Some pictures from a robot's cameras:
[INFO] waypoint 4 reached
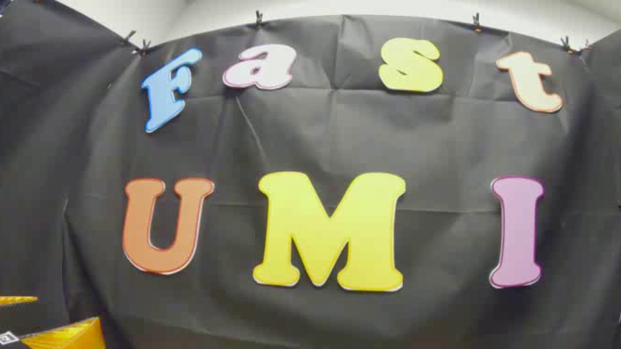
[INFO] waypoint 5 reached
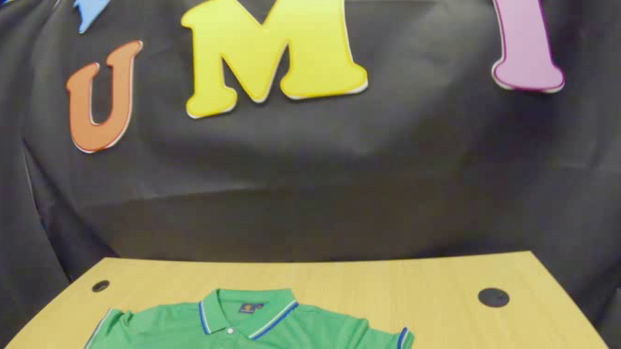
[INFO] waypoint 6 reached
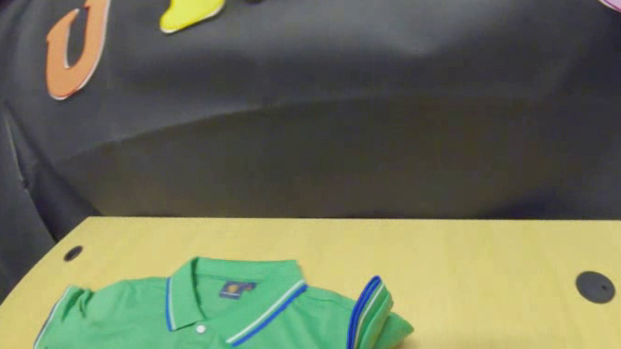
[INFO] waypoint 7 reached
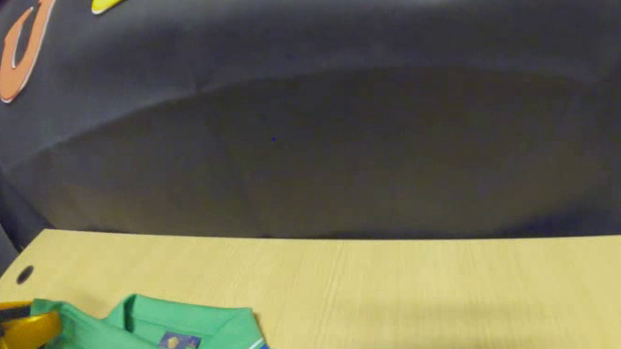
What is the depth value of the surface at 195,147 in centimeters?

Looks like 28.0 centimeters.

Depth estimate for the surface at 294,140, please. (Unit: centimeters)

It's 25.6 centimeters away.

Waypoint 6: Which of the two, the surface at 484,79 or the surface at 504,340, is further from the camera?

The surface at 484,79, it's more distant.

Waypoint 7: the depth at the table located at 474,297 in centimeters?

The table located at 474,297 sits about 19.2 centimeters away.

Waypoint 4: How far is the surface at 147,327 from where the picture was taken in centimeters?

Maybe 65.1 centimeters.

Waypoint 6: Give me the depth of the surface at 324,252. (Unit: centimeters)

Approximately 35.1 centimeters.

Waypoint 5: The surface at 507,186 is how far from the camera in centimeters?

It's roughly 46.0 centimeters from the lens.

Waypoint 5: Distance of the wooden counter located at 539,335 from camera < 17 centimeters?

nope

